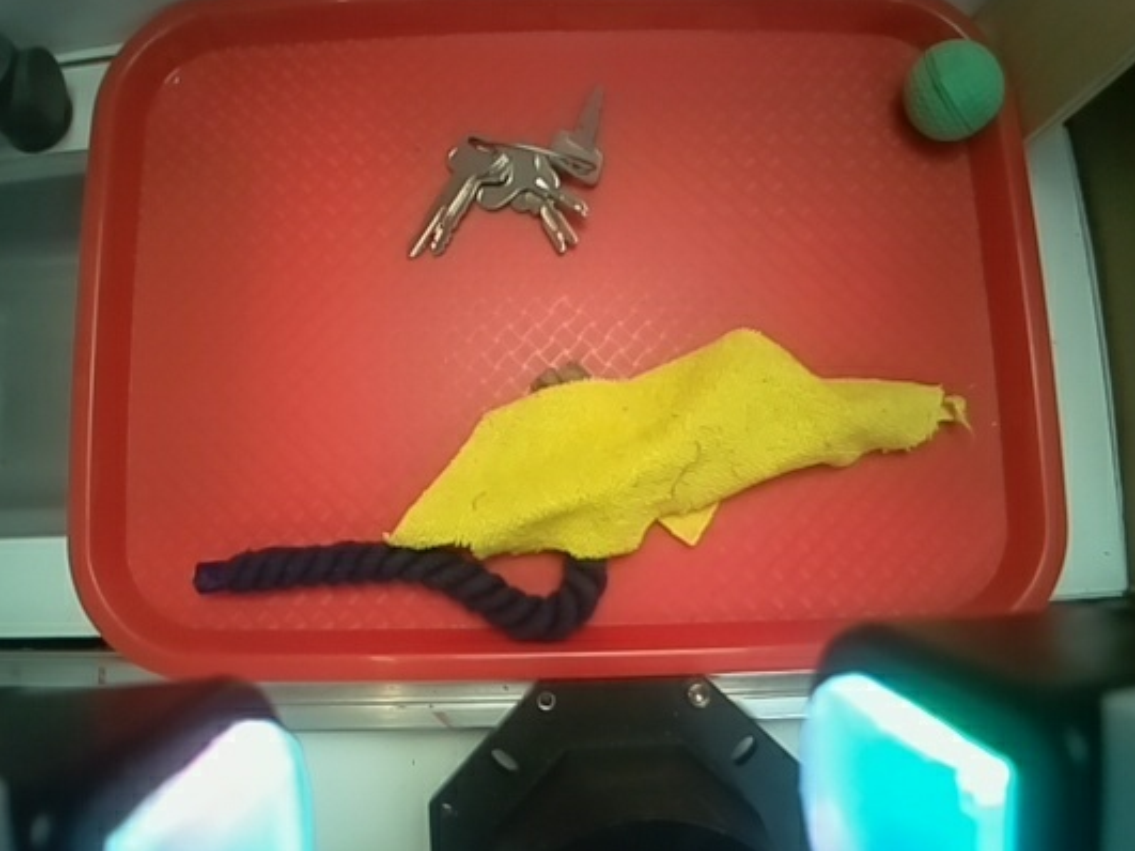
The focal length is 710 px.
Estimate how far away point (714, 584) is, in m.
0.294
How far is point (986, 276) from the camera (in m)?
0.309
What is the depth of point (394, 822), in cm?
28.2
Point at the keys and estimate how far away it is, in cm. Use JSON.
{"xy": [509, 189], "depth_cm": 30.3}
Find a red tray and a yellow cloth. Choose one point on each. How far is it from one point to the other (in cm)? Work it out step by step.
Red tray: at (116, 338), depth ≈ 28.7 cm
Yellow cloth: at (680, 458), depth ≈ 27.7 cm
Difference in the image plane ≈ 23.9 cm
Depth difference = 28.7 - 27.7 = 1.0 cm
Total distance = √(difference in the image plane² + depth difference²) = √(23.9² + 1.0²) = 23.9 cm
